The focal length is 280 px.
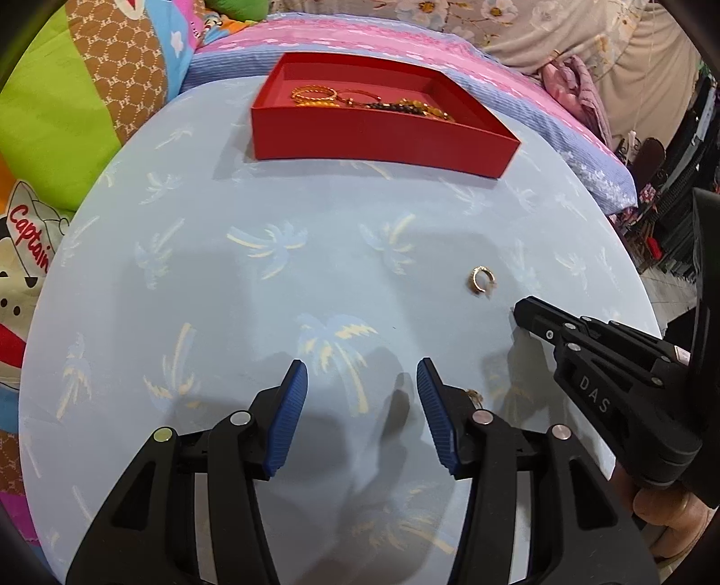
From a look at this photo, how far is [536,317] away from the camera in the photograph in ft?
0.470

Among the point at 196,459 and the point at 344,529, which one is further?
the point at 344,529

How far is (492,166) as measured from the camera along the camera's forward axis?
0.230 m

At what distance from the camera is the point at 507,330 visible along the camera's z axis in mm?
159

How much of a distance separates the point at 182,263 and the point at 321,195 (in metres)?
0.107

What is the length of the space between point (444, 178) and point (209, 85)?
392mm

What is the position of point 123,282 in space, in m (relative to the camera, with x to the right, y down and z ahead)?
(-0.152, -0.006, 0.130)

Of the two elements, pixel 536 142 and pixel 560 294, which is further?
pixel 536 142

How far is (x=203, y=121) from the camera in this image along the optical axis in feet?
0.760

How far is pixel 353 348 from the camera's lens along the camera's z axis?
0.139 metres

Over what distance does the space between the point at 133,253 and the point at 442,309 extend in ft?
0.682

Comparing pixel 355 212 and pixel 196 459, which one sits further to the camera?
pixel 355 212

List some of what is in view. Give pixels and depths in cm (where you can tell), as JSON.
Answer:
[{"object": "round light-blue table", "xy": [224, 279], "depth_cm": 14.6}, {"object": "small gold ring", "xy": [482, 280]}, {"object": "red open box", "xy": [383, 140], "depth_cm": 20.0}, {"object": "beaded gold chain", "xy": [414, 107]}]

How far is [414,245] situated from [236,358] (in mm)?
128

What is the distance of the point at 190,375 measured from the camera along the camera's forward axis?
11.6 cm

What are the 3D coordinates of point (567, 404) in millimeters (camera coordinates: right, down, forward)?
(141, 76, 138)

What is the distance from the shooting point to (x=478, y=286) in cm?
17.0

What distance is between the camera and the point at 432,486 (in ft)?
0.354
